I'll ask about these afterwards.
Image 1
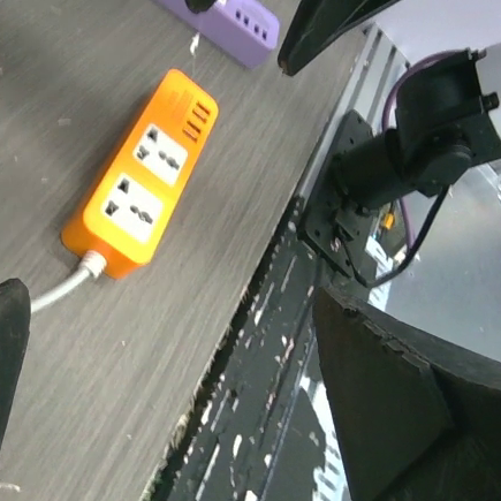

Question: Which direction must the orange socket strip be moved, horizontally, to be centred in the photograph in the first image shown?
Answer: right

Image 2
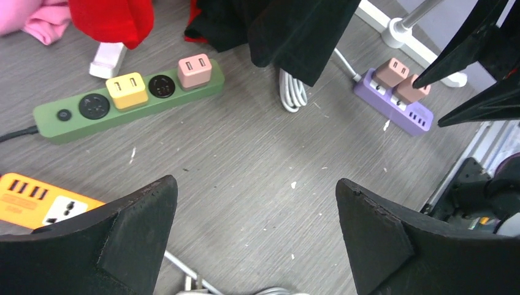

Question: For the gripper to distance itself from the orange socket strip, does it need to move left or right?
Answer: right

